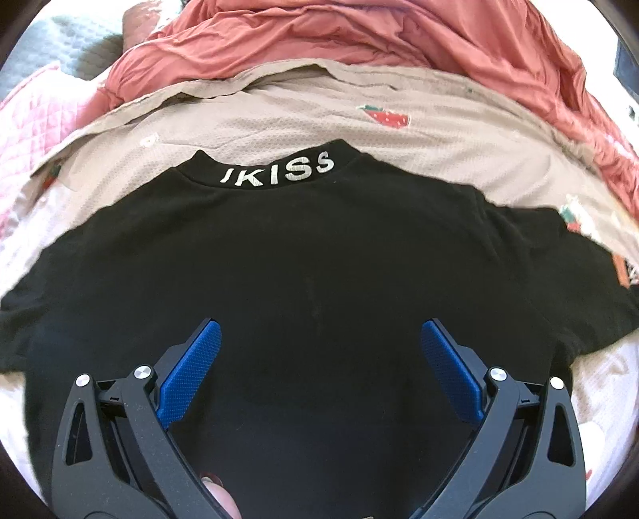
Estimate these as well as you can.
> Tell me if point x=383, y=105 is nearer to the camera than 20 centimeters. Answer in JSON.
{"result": false}
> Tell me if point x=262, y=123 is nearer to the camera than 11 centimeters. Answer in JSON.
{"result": false}
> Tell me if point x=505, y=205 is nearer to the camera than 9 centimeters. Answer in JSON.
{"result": false}
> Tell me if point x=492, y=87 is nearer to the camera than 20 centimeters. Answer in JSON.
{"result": false}
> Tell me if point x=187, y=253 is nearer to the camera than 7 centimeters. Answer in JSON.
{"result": false}
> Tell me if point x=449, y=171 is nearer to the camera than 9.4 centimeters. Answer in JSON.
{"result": false}
